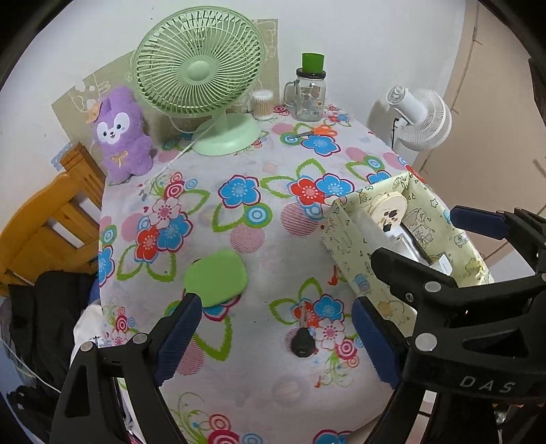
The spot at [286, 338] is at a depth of 25.0 cm.
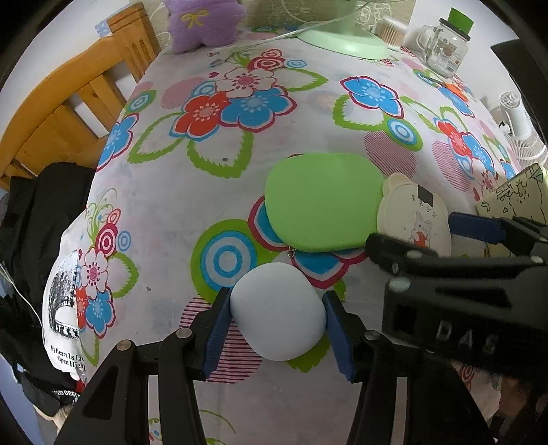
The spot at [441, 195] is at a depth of 14.6 cm.
